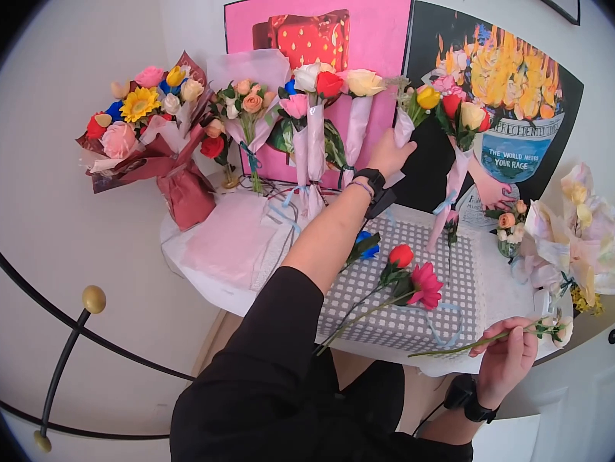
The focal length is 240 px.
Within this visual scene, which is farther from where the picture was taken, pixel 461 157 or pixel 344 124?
pixel 344 124

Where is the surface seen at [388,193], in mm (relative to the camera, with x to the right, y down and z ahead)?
(151, -71, 419)

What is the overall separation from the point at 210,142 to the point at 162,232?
30.6 cm

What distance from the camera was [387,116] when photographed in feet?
1.592

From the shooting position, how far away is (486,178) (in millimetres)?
473

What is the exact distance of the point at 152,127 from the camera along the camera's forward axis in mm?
353

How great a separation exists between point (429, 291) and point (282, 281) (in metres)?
0.310

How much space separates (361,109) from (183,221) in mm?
553

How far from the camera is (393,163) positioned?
1.327 feet

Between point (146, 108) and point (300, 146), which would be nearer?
point (146, 108)

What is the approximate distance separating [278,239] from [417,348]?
1.390 ft

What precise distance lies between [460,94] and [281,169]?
540 millimetres

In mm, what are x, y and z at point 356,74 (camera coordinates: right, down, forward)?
(87, -293, 363)

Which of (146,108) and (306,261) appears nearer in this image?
(306,261)

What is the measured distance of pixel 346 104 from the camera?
0.507 meters

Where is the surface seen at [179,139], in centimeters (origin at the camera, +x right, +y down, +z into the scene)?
(-29.1, -20.8, 45.1)

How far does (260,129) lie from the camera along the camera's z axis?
56.9 cm

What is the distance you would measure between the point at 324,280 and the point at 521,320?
0.258 meters

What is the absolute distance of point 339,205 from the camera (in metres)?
0.351

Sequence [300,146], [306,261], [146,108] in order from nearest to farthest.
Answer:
[306,261], [146,108], [300,146]

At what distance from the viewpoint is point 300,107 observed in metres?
0.447

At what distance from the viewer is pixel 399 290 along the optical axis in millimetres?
449

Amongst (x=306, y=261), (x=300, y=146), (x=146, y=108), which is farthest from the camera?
(x=300, y=146)
